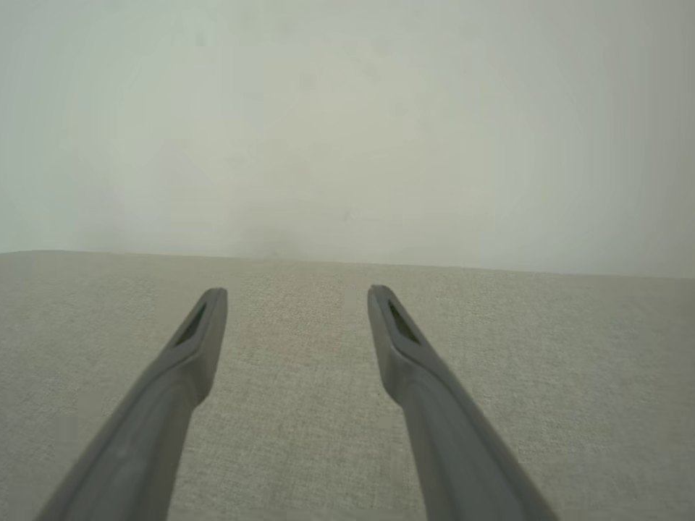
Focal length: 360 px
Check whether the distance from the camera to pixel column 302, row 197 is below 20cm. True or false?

False.

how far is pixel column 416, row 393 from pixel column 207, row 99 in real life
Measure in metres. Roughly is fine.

Around 0.54m.

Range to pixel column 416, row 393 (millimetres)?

Around 78mm.

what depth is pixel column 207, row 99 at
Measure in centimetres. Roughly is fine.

Around 50cm.

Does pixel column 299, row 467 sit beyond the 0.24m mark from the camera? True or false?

False.

